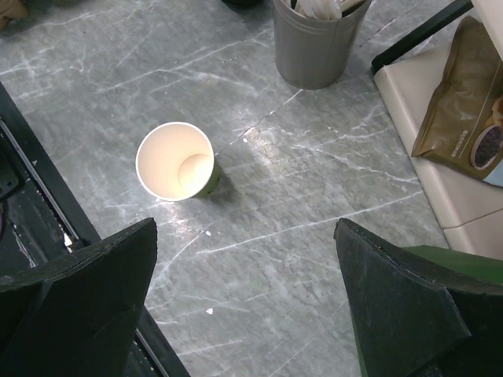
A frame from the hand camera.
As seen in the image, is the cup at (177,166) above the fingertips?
Yes.

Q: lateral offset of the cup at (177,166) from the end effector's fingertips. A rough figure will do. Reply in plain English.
The sideways correction needed to align the end effector with the cup at (177,166) is 4 inches to the left.

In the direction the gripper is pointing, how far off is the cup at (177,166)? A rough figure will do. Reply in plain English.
Projected onto the approach axis, the distance from the fingertips to the cup at (177,166) comes to 9 inches.

